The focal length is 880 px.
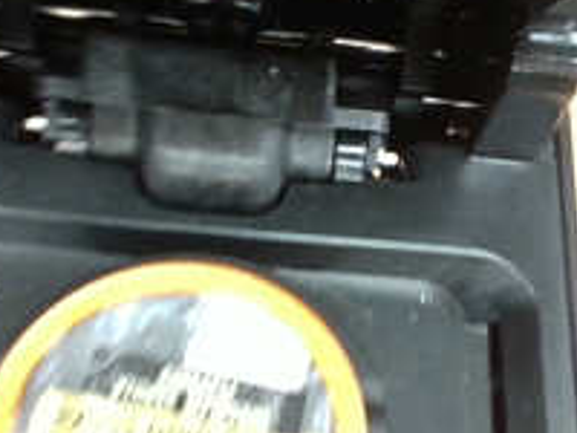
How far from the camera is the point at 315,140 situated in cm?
13.9

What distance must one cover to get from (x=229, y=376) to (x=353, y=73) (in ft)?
0.192

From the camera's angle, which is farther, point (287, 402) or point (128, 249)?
point (128, 249)

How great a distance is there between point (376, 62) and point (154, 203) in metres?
0.047

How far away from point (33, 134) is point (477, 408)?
82mm

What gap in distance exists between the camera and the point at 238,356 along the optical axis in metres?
0.120

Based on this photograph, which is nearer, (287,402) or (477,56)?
(287,402)

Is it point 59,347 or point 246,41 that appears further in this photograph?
point 246,41

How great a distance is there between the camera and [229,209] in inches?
5.40

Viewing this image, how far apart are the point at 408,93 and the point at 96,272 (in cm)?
6.0

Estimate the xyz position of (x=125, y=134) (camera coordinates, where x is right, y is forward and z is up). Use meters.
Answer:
(-0.025, 0.137, 0.013)

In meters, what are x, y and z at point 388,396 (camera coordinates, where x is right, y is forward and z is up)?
(0.016, 0.136, -0.028)

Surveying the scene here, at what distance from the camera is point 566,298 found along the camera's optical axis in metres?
0.136

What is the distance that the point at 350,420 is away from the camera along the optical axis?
0.120 meters

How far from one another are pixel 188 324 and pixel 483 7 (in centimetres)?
6.6

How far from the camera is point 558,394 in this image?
12.9cm

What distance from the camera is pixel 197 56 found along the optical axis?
111 millimetres

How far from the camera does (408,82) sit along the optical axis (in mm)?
150

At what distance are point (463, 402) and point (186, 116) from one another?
0.201 ft

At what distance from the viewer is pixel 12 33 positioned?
0.147 m

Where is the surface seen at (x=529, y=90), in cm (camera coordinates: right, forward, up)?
(3.5, 13.0, 1.8)
